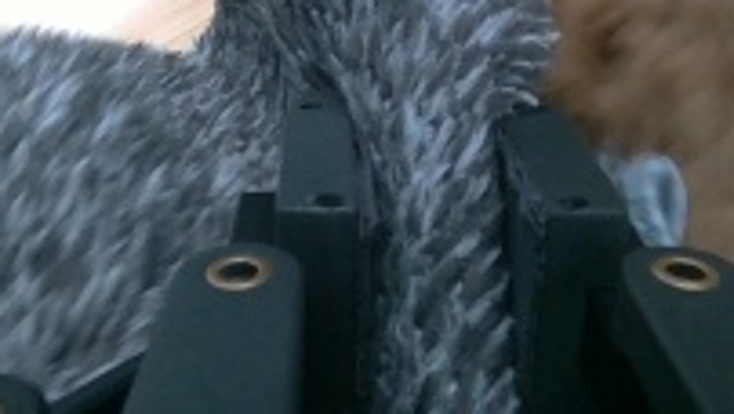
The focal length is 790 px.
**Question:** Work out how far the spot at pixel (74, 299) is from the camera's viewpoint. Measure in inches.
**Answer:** About 4.8 in.

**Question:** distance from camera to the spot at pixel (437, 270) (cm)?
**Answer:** About 9.2 cm.

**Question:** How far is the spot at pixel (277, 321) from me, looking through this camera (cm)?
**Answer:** About 7.0 cm.

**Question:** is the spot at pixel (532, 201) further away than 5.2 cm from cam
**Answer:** Yes.

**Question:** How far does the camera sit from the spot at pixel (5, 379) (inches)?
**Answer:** About 2.6 in.

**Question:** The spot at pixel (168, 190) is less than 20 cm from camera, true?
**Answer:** Yes.

